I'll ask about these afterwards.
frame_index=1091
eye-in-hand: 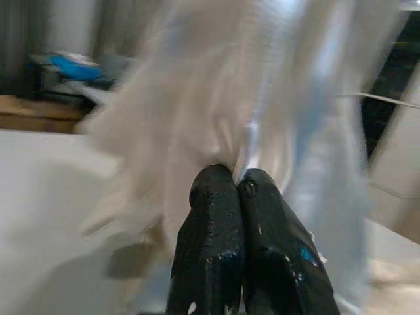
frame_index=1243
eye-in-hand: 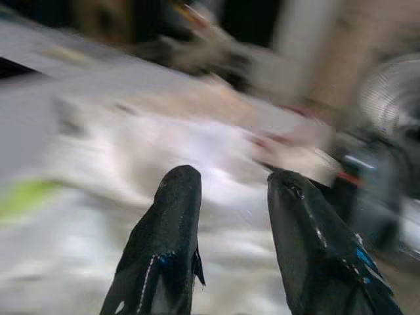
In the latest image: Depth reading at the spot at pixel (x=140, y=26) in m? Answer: 0.925
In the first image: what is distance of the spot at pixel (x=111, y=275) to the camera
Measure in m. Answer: 0.266
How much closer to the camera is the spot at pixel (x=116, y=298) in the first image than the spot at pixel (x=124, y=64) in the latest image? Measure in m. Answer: 0.591
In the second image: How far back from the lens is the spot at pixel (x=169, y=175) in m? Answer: 0.089
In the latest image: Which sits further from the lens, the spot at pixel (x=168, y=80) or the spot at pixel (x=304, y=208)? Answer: spot at pixel (x=168, y=80)
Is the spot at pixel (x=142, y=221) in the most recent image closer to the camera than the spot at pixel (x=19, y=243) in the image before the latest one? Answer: yes
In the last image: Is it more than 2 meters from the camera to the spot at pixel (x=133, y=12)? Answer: no
